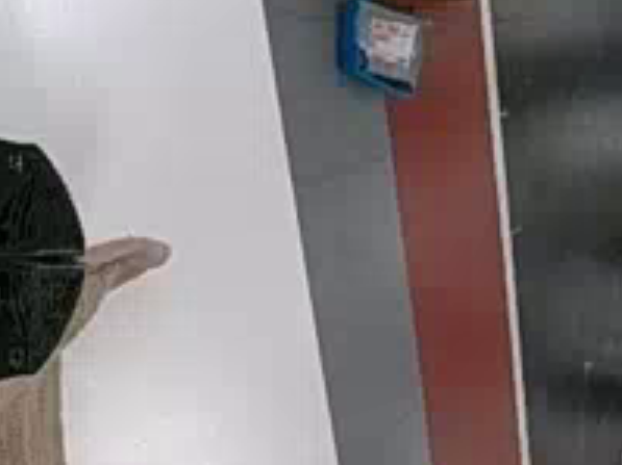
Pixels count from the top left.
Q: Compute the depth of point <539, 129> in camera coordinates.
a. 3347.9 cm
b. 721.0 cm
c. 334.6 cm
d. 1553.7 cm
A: c
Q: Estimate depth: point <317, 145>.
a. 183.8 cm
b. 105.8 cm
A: a
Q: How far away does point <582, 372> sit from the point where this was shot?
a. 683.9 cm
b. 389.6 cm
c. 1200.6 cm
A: b
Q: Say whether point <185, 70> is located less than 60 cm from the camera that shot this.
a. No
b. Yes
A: b
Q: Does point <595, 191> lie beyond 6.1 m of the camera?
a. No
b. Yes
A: a
